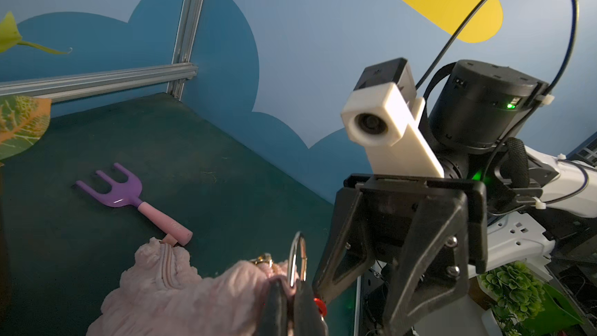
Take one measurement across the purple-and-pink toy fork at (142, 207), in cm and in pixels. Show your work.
Actual size ≈ 19.8 cm
Endpoints: (95, 173), (189, 240)
Apparent size = √((189 − 95)² + (240 − 173)²) = 115 px
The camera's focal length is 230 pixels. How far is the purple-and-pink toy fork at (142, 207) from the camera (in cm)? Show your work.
Distance from the camera = focal length × actual size ÷ apparent size = 230 × 19.8 ÷ 115 = 39.6 cm
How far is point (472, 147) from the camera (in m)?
0.198
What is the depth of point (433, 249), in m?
0.134
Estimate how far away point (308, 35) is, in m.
0.592
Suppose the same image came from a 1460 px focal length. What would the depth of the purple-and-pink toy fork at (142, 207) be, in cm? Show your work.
Distance from the camera = focal length × actual size ÷ apparent size = 1460 × 19.8 ÷ 115 = 251.4 cm
